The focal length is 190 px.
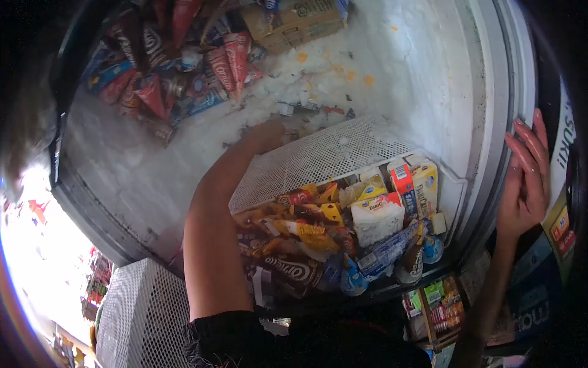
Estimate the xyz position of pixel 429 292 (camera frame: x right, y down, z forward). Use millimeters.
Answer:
(705, 562, 670)

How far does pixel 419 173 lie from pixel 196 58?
0.417m

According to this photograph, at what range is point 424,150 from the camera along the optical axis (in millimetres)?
244

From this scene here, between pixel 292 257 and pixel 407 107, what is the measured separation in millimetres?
338

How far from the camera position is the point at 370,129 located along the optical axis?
1.162ft

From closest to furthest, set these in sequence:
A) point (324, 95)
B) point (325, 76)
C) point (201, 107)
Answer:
point (201, 107) → point (325, 76) → point (324, 95)

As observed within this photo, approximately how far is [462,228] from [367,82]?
1.229 ft

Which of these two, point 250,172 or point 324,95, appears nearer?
point 250,172

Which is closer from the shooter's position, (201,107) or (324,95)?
(201,107)

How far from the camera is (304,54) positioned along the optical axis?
37.8 cm

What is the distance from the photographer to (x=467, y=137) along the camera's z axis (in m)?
0.143

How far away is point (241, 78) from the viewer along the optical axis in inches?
13.41

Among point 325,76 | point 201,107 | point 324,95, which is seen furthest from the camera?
point 324,95

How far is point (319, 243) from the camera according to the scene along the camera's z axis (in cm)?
24.6

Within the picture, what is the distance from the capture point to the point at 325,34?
0.328 meters

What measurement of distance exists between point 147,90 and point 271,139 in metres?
0.331

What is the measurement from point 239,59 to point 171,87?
0.485 ft

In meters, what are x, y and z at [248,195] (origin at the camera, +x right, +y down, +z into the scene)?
(-0.091, 0.023, 0.372)

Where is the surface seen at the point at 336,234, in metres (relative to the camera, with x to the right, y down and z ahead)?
(0.065, 0.077, 0.276)

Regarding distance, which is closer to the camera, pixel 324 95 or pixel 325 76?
pixel 325 76

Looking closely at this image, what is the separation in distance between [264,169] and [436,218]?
0.365 metres

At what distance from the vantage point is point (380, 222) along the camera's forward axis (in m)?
0.229

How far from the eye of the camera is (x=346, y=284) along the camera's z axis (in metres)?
0.285
